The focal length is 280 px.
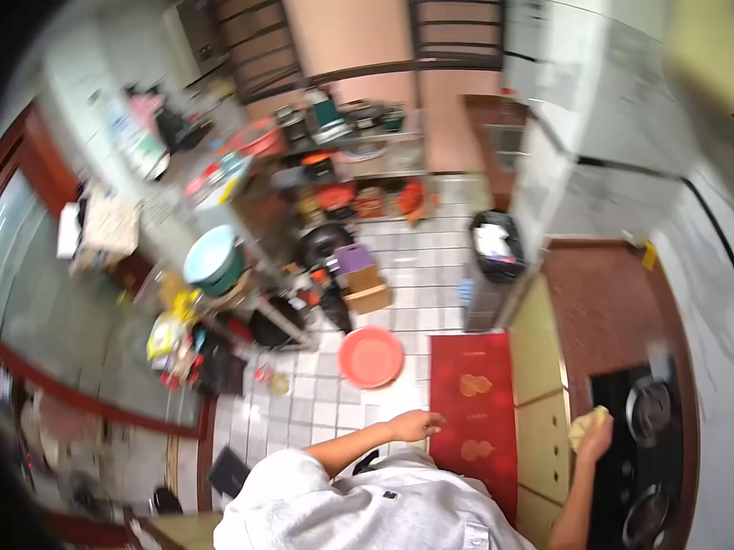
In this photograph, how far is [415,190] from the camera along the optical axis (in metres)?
1.747

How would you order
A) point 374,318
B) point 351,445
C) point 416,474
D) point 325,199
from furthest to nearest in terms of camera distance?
1. point 325,199
2. point 374,318
3. point 351,445
4. point 416,474

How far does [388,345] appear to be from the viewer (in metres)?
1.409

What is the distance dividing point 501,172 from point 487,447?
53.93 inches

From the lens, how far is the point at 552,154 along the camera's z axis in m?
0.599

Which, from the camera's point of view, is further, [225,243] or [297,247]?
[297,247]

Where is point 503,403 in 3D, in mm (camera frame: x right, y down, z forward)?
(692, 676, 1231)

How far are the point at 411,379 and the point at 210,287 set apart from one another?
3.721ft

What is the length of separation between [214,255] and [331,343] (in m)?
0.869

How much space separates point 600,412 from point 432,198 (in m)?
1.575

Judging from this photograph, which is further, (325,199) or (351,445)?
(325,199)

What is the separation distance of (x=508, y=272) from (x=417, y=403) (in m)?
0.929

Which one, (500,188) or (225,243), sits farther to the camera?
(500,188)

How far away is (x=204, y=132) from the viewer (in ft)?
4.095

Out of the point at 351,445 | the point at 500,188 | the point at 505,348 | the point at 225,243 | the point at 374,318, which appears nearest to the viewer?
the point at 351,445

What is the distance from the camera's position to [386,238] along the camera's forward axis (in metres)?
1.865

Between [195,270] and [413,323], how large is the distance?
3.851ft

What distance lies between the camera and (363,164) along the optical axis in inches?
67.52

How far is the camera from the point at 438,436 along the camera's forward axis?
123.0 cm

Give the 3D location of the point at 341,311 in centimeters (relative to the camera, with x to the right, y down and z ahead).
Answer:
(-14.6, 20.4, 157.1)

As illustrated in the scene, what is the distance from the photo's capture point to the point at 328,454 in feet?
1.363

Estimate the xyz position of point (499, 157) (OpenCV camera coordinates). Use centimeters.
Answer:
(63.2, -58.1, 118.8)

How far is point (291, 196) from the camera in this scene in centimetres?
183.9
